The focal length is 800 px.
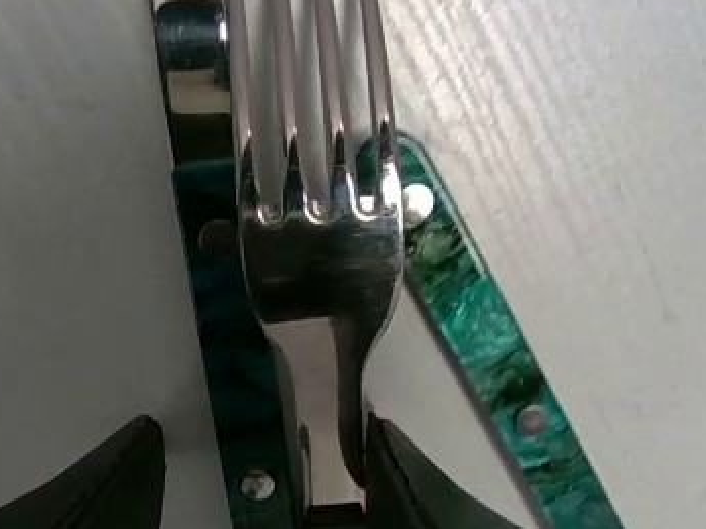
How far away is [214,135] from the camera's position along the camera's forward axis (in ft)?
0.410

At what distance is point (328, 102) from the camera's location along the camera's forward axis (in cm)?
12.6

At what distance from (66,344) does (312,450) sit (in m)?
0.048

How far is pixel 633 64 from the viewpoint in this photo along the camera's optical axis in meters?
0.140

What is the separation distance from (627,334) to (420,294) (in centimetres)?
4.2

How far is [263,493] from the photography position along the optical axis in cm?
14.1

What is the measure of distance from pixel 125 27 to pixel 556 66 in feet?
0.230

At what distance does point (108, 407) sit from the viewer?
143 mm

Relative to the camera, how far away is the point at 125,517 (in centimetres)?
11.0

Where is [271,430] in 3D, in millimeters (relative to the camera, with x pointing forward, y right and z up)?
(137, -14, -29)

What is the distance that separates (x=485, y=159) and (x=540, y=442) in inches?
2.07

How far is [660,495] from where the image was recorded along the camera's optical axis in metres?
0.165

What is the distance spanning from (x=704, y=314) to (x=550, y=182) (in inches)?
1.64

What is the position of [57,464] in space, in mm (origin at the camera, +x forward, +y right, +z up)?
(144, -56, -38)

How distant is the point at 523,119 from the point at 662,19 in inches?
1.06

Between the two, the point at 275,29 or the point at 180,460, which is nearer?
the point at 275,29

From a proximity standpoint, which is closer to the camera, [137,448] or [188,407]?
[137,448]

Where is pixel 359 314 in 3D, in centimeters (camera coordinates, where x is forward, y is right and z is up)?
(12.6, 0.1, -0.8)

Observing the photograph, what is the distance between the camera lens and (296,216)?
0.121 meters

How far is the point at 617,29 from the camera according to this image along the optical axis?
5.42 inches
